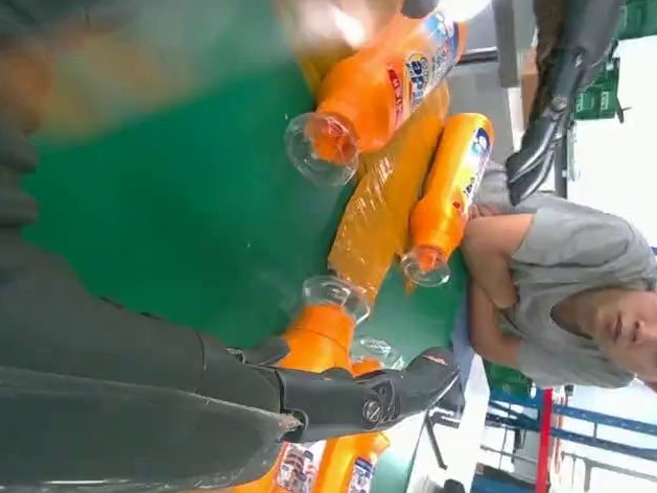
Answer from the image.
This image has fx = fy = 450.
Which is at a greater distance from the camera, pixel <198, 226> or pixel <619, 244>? Pixel <619, 244>
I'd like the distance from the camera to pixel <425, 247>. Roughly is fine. Approximately 56 centimetres
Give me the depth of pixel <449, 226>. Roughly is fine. Approximately 56 centimetres
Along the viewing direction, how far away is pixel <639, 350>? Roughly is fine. Approximately 62 centimetres
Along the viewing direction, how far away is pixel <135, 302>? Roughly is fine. Approximately 25 centimetres
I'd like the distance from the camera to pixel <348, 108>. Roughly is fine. Approximately 37 centimetres
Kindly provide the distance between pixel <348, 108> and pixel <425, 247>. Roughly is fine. Approximately 24 centimetres
